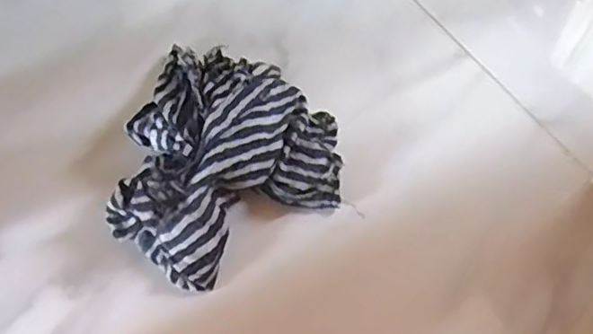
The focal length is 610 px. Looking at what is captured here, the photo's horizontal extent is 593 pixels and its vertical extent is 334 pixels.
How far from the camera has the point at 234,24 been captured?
0.559 m

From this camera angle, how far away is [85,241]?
46.5 cm

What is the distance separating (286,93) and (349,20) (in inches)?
4.59

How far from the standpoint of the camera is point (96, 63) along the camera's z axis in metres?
0.538

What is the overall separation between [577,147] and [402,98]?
0.487ft

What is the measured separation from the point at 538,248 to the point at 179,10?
375 mm

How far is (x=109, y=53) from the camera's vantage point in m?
0.543

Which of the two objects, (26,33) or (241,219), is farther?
(26,33)

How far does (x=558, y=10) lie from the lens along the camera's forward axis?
1.921 ft

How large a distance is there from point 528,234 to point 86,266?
337 millimetres

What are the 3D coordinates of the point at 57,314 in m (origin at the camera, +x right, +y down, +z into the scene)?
(-0.172, 0.106, 0.441)

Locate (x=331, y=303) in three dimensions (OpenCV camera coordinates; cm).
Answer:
(2.6, 10.2, 45.5)

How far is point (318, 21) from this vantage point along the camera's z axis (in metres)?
0.566

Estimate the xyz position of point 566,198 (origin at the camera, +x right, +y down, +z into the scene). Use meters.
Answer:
(0.214, 0.025, 0.487)

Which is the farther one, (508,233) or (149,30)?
(149,30)

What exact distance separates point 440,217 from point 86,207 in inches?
10.98

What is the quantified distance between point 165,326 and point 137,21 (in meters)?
0.280

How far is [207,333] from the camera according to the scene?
43.8 cm

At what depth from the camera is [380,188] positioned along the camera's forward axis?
0.494 metres

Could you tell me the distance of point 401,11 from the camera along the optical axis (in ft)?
1.885

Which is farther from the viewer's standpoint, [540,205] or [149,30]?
[149,30]
